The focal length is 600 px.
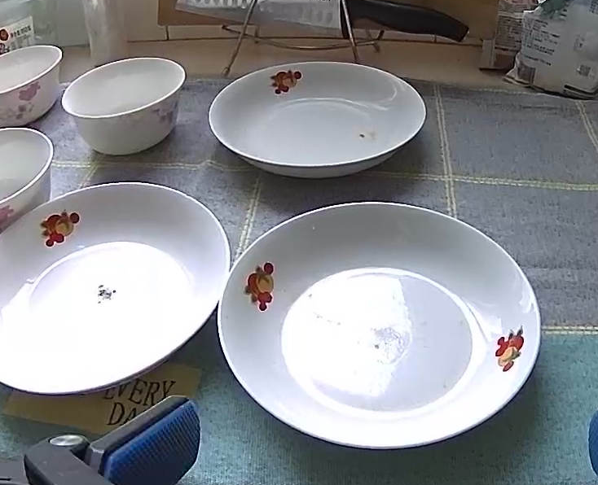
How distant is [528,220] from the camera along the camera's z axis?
0.443 metres

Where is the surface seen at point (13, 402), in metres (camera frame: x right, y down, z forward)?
(-0.178, 0.094, 0.336)

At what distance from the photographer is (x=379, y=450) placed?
0.276 metres

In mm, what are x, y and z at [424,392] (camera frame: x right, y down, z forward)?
(69, 84, 328)

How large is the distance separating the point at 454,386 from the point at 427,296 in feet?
0.240

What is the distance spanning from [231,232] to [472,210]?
18.4 centimetres

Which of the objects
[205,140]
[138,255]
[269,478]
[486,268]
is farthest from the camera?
[205,140]

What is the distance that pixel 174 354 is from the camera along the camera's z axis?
0.352 metres

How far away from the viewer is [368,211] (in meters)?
0.400

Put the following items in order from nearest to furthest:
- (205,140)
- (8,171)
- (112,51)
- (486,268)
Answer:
(486,268) → (8,171) → (205,140) → (112,51)

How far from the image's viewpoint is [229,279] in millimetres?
352

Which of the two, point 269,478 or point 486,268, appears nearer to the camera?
point 269,478

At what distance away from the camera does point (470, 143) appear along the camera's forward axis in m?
0.523

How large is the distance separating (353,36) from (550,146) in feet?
0.735

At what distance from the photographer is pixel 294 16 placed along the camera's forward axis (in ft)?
1.937

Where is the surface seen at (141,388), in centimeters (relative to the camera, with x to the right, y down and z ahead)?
(-9.1, 8.1, 33.3)

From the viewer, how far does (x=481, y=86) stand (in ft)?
1.968

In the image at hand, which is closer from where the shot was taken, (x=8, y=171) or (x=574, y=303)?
(x=574, y=303)

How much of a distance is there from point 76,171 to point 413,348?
34.3 centimetres

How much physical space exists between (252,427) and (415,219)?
17.2cm

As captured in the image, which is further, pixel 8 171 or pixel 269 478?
pixel 8 171

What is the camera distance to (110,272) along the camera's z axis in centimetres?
40.5

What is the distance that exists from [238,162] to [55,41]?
1.188 feet
